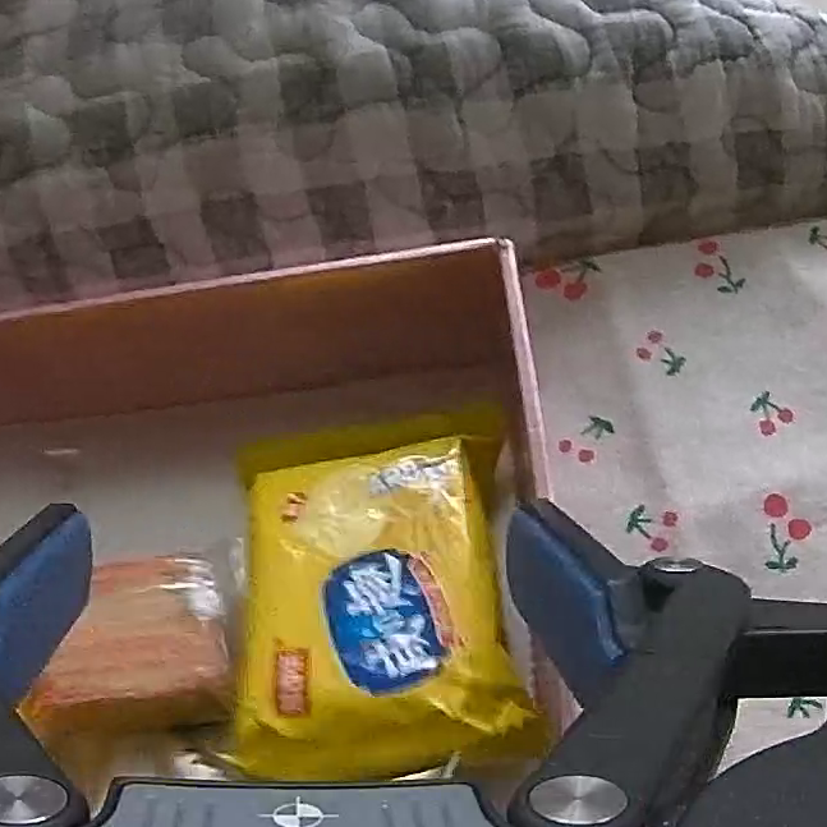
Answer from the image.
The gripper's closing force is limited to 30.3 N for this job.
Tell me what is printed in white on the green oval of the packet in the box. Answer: The oval on the packet is actually blue, and it has white Chinese-style characters on it.
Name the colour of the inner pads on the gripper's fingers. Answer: The gripper's inner pads are dark blue.
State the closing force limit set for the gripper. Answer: The gripper's closing force limit is 30.3 N.
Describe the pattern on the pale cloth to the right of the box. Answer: Red cherries with green leaves
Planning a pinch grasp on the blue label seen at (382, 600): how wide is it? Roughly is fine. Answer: 2 cm
